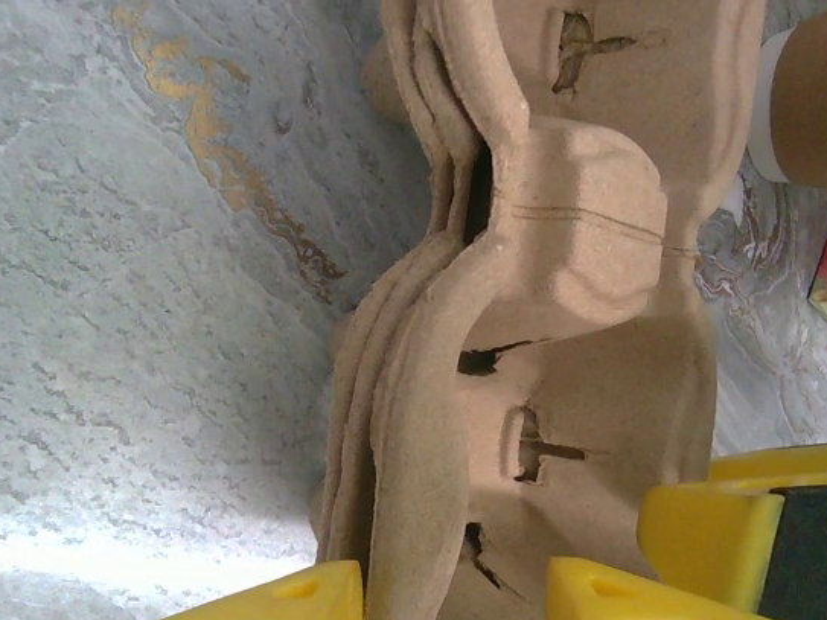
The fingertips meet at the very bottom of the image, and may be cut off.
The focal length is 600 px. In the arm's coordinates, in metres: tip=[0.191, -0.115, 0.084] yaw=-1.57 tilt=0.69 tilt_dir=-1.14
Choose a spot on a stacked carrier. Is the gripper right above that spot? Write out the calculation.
Stacked carrier: pixel (588, 305)
Spot straight below the gripper: (276, 462)
Error right in the image: about 0.036 m
Error up in the image: about 0.042 m
Image right, in the arm's axes = (cos(yaw), sin(yaw)) = (cos(-1.57), sin(-1.57)) = (0.001, -1.000)
Image up, in the arm's axes = (-sin(yaw), cos(yaw)) = (1.000, 0.001)
Move = error right * image right + error up * image up = 0.036 * (0.001, -1.000) + 0.042 * (1.000, 0.001) = (0.042, -0.036) m
Goal = tip + move = (0.191, -0.115) + (0.042, -0.036) = (0.233, -0.151) m
Length of the move = sqrt(0.042^2 + (-0.036)^2) = 0.055 m
Lined up (within 0.02 m)? 0.055 >= 0.02, so no
